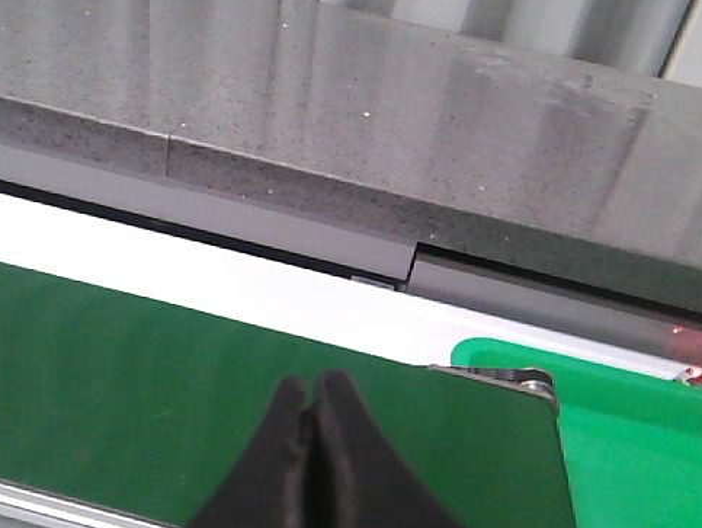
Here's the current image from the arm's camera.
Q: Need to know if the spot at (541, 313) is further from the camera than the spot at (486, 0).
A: no
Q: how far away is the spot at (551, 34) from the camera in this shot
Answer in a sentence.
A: The picture puts the spot at (551, 34) at a depth of 43.0 inches.
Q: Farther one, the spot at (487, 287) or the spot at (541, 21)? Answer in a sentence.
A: As for the spot at (487, 287) and the spot at (541, 21), the farther away is the spot at (541, 21).
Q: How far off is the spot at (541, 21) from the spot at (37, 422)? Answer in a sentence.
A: The spot at (37, 422) and the spot at (541, 21) are 38.3 inches apart.
